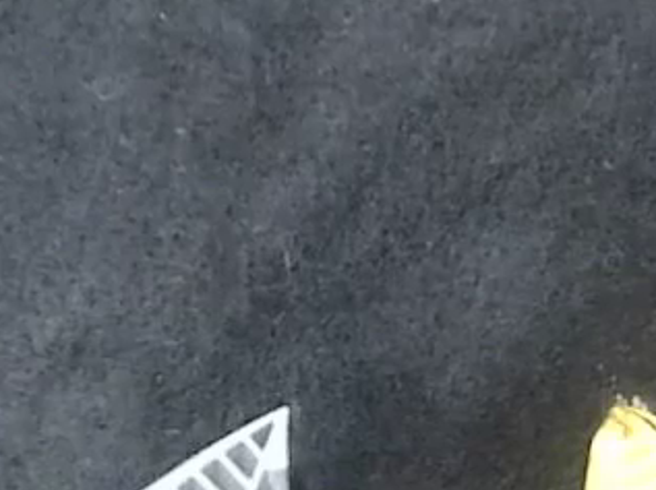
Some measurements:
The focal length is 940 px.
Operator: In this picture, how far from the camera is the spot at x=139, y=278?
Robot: 13.4cm
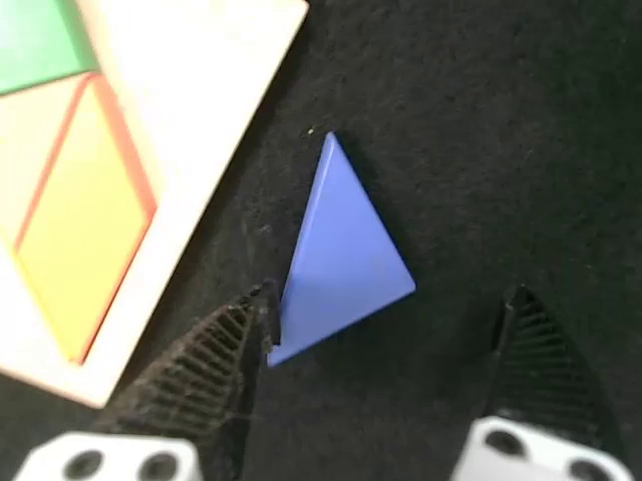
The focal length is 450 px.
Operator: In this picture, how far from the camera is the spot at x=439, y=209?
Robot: 12.8cm
